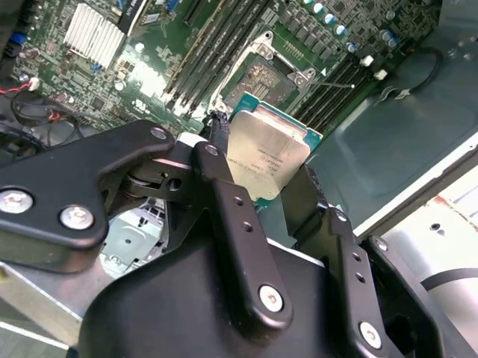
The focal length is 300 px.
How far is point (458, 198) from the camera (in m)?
0.398
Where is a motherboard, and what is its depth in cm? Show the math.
Pixel: (166, 63)
Endpoints: (16, 67), (395, 67)
Size in pixels = 395 − 16 = 379 px
Physical size ≈ 38.1 cm
Depth = focal length × physical size / size in pixels = 300 × 38.1 / 379 = 30.2 cm
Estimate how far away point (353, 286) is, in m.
0.082
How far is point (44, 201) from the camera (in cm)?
6.3
